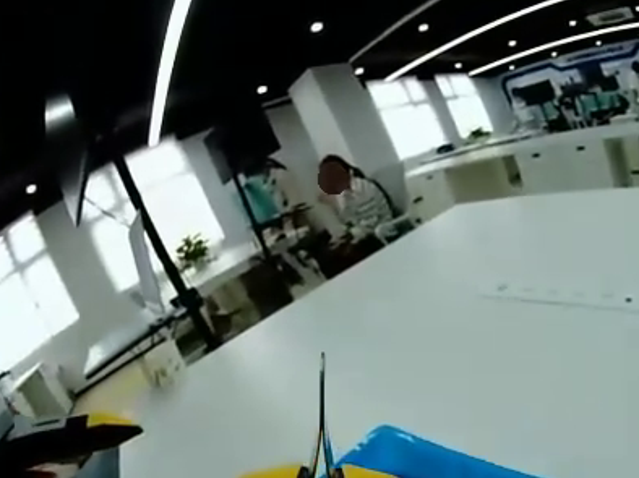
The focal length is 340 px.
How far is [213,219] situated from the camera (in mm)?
4309

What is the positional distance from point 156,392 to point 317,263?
2.047 meters

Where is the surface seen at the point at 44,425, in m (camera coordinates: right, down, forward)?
(-0.227, 0.138, 0.180)

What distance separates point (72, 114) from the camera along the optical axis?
0.525 m

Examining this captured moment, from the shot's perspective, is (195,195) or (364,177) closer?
(364,177)

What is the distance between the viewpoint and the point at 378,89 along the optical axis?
5258 mm

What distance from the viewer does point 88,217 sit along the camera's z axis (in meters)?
3.549

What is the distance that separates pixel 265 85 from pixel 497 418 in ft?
14.891

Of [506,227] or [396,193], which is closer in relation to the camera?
[506,227]

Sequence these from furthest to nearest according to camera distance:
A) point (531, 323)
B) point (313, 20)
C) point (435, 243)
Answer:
point (313, 20)
point (435, 243)
point (531, 323)

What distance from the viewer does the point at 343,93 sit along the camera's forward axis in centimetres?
390.3

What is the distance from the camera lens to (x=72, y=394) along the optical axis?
122.70 inches

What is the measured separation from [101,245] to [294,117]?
123.85 inches

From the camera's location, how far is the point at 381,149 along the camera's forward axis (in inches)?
162.50

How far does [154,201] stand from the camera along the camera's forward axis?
13.024 feet

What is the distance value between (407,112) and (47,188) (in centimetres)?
550.3

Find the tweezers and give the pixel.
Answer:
(321, 428)

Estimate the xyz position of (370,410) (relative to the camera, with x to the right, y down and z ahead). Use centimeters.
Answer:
(5.5, 17.8, 32.2)
